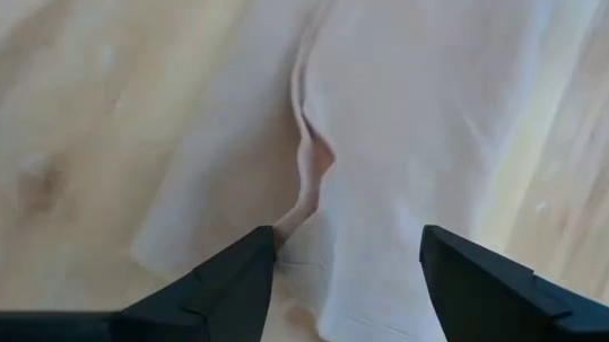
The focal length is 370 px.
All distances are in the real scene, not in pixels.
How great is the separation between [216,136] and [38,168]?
0.056 meters

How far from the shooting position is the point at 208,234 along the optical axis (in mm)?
131

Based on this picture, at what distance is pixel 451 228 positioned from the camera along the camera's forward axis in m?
0.168

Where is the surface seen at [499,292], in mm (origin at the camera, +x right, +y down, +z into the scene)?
(36, 22, 66)

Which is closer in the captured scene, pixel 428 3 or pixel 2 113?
pixel 2 113

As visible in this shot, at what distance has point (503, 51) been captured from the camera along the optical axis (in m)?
0.181

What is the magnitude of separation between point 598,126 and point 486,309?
0.641ft

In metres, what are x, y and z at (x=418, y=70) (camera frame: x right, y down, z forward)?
(0.050, -0.044, 0.163)

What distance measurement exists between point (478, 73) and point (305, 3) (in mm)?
90

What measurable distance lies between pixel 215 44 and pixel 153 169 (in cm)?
5.0

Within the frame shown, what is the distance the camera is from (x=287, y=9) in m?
0.142

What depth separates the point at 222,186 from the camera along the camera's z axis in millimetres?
133

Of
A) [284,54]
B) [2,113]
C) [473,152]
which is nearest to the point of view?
[2,113]

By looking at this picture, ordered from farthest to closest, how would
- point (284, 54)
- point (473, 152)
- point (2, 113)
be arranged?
point (473, 152) > point (284, 54) > point (2, 113)

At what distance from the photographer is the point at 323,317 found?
0.468ft

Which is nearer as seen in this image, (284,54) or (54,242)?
(54,242)

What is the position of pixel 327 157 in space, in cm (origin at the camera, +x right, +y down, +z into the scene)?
(0.9, -0.5, 14.5)

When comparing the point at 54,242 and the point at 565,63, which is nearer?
the point at 54,242

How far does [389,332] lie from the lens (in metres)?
0.153

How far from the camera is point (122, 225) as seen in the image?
121mm

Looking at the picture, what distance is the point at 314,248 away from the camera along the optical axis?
0.448 ft

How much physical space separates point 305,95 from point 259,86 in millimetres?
18

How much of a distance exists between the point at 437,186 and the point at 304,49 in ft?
0.277
